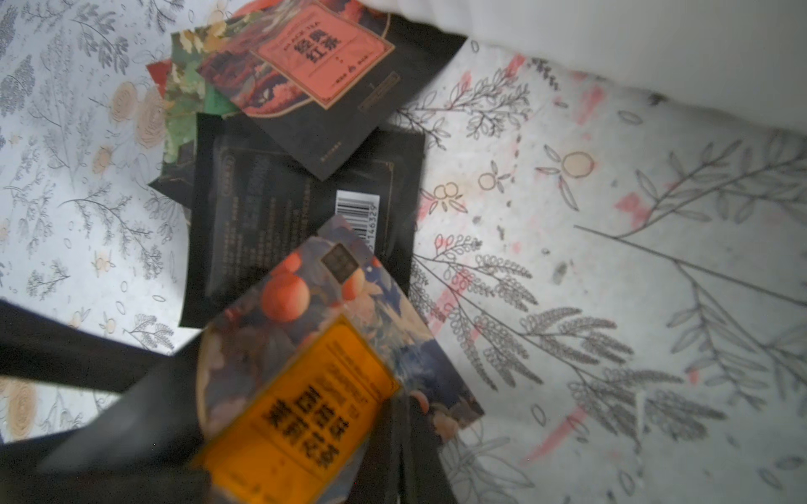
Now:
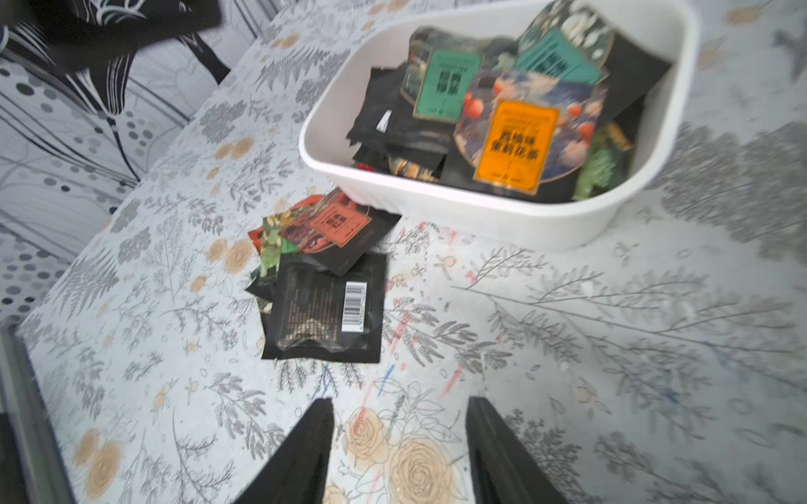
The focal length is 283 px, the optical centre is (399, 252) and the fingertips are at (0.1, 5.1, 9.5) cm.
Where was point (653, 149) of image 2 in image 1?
out of view
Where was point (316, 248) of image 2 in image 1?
[271, 108]
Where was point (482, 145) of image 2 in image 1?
out of view
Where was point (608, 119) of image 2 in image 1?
out of view
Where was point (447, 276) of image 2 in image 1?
[568, 200]
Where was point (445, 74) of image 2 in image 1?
out of view
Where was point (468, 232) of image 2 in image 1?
[643, 91]
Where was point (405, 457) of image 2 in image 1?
out of view
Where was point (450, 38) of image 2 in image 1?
out of view
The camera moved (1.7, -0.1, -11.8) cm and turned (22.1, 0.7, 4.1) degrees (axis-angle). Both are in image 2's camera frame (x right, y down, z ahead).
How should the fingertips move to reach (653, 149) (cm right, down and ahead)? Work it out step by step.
Same point in image 1: out of view, so can't triangulate
Depth ≈ 12.7 cm
Right of the camera ≈ 11.4 cm
Down from the camera ≈ -4.3 cm
Offset = (right, down, depth) - fingertips = (11.4, -4.3, 12.7) - (0.1, 5.1, 9.5) = (11.3, -9.4, 3.2) cm
If I closed now, would that point be between the fingertips? no
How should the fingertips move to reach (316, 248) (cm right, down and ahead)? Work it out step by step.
Same point in image 1: (271, 108)
Lens distortion: small
Corrected for the turn = (271, 108) rotated by (-22.1, -0.7, -4.1) degrees = (275, 236)
Disparity in x = 275 - 316 = -41 px
Pixels from centre = 275 - 399 = -124 px
Depth = (focal length · move right - pixels from centre · move ahead) / disparity = (283 · 1.7 - (-124) · (-11.8)) / (-41) = (481.1 - 1463.2) / (-41) = -982.1 / (-41) = 24.0 cm
Right of the camera = (x - centre x) · depth / focal length = (316 - 399) · 24.0 / 283 = -7.0 cm
Down from the camera = (y - centre y) · depth / focal length = (248 - 252) · 24.0 / 283 = -0.3 cm
Offset = (right, down, depth) - fingertips = (-7.0, -0.3, 24.0) - (0.1, 5.1, 9.5) = (-7.1, -5.4, 14.5) cm
If I closed now, would that point be between the fingertips? no
